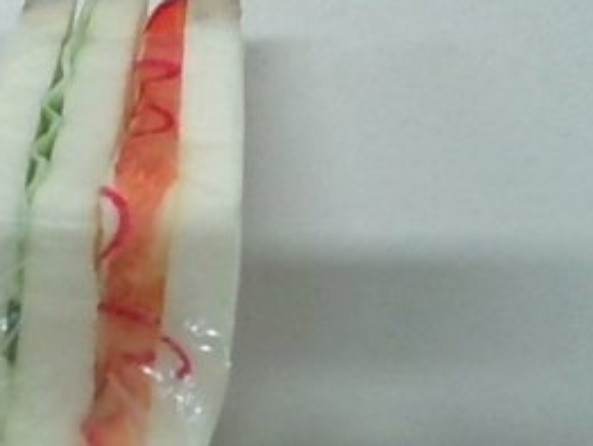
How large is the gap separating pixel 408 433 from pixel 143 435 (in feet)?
0.452

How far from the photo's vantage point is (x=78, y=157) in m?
0.139

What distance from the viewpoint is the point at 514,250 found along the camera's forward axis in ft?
0.810

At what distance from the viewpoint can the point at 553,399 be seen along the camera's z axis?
255 mm

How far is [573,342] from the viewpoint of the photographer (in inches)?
9.98

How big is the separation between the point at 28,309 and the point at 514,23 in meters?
0.160

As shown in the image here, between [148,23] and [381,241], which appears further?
[381,241]

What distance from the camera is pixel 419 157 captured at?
23.9cm

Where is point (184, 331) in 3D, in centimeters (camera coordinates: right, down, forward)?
(-1.7, 1.6, 12.9)

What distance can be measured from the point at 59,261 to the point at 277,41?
0.116 m

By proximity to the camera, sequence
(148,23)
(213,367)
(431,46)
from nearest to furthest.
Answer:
1. (213,367)
2. (148,23)
3. (431,46)

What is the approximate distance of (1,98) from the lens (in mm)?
149

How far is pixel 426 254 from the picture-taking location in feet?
0.796

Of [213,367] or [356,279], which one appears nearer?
[213,367]

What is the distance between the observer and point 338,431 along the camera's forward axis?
0.803 ft

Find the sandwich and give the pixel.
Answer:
(100, 345)

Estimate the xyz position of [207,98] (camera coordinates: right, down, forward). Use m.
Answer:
(-0.016, -0.021, 0.151)

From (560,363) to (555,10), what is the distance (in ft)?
0.308
